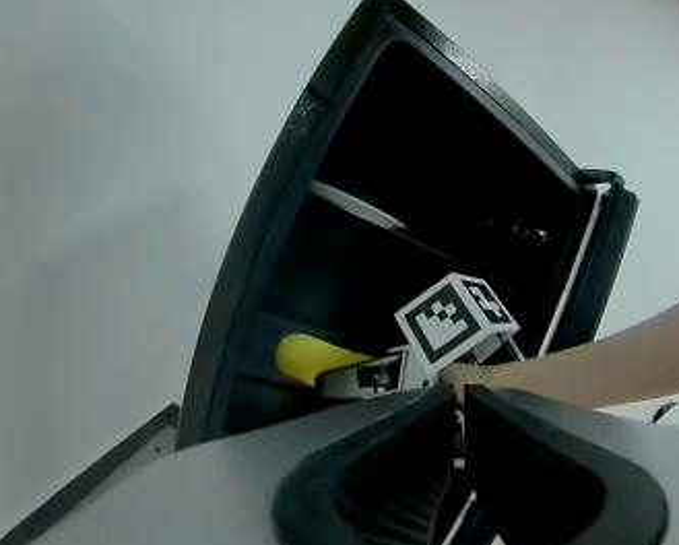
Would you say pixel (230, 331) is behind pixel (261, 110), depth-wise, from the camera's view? No
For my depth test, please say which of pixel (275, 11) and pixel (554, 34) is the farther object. Pixel (554, 34)
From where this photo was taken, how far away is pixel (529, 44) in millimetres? About 773 millimeters
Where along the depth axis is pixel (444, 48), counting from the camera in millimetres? About 219 millimeters
